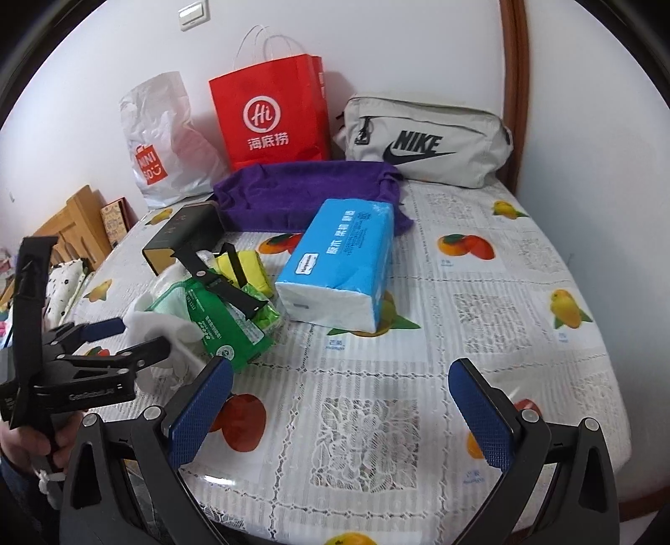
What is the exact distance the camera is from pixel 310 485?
0.480ft

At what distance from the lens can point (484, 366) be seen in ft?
0.655

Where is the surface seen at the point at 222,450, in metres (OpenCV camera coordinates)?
(-0.099, 0.137, 0.166)

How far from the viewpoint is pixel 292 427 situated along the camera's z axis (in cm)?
18.2

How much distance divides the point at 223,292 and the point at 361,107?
1.507 feet

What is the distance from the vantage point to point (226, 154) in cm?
54.5

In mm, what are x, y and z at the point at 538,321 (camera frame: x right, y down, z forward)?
(220, 40, 222)

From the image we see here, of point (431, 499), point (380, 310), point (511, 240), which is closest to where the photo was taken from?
point (431, 499)

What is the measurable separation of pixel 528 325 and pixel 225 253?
0.357m

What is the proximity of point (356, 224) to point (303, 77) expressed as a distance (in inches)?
14.60

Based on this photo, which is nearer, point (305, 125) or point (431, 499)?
point (431, 499)

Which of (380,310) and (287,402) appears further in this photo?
(380,310)

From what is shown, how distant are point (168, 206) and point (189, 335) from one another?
0.528m

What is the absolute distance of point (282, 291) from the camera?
0.757 ft

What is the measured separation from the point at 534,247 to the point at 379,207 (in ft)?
0.840

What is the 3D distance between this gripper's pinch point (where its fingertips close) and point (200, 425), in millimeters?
78

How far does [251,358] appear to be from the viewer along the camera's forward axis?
20.1 centimetres

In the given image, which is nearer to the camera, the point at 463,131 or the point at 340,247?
the point at 340,247

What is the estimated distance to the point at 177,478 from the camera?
0.040 m

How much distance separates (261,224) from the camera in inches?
14.79

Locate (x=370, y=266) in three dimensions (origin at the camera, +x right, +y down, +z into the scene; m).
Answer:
(0.027, -0.017, 0.223)

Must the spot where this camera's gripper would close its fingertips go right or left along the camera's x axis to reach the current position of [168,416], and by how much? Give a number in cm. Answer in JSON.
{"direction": "left", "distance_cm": 5.6}

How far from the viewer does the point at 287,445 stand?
171mm

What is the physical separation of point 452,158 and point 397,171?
0.390 ft

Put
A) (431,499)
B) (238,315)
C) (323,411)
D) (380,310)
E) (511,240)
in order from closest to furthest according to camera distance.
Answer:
(431,499) < (323,411) < (238,315) < (380,310) < (511,240)

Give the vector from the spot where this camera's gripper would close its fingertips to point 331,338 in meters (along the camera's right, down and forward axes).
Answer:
(-0.009, 0.013, 0.112)

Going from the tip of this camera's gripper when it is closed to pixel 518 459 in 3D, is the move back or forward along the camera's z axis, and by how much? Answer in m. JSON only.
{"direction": "back", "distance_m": 0.085}
